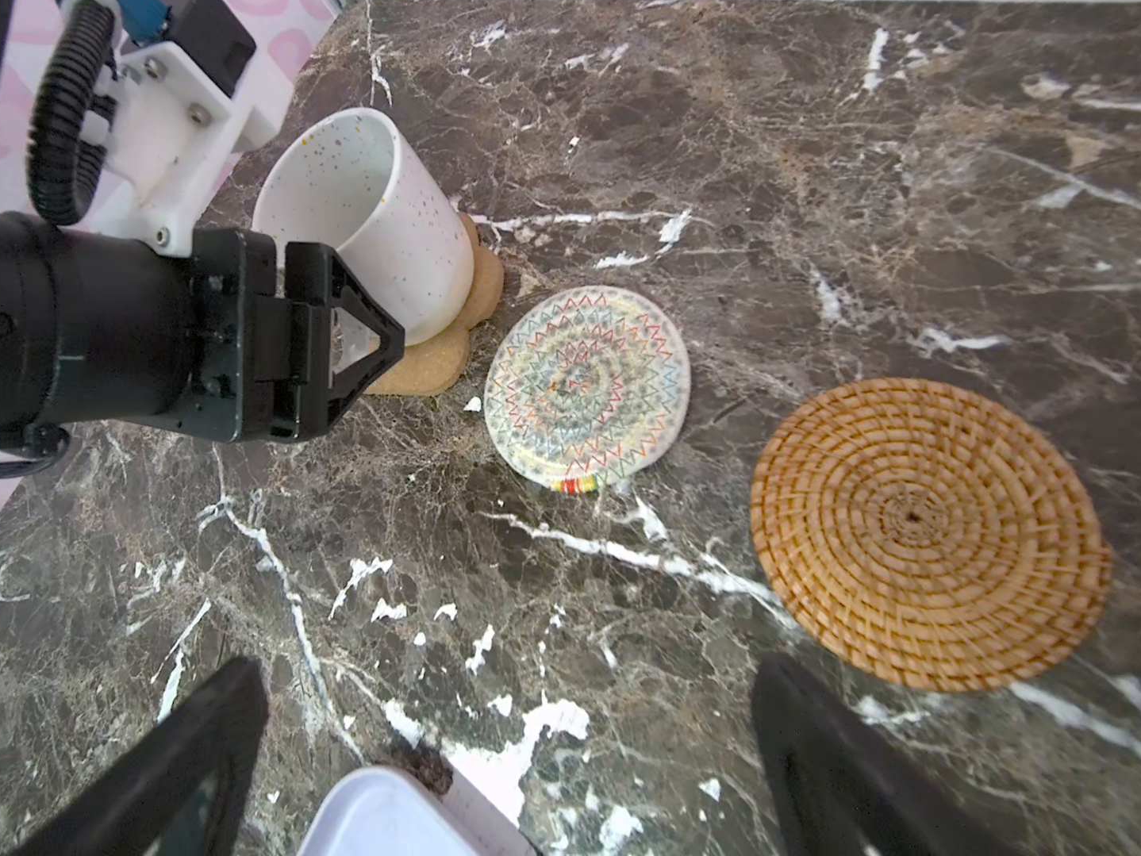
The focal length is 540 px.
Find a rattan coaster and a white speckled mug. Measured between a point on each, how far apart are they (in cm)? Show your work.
Rattan coaster: at (926, 531), depth ≈ 19.7 cm
White speckled mug: at (374, 218), depth ≈ 23.8 cm
Gap in the image plane ≈ 24.4 cm
Depth gap = 23.8 - 19.7 = 4.1 cm
Distance = √(gap in the image plane² + depth gap²) = √(24.4² + 4.1²) = 24.7 cm
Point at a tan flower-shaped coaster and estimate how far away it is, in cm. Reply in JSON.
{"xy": [432, 365], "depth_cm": 31.5}
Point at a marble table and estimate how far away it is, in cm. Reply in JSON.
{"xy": [819, 151], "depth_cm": 27.3}
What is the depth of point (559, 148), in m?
0.348
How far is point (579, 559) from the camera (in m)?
0.248
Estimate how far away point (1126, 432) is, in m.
0.188
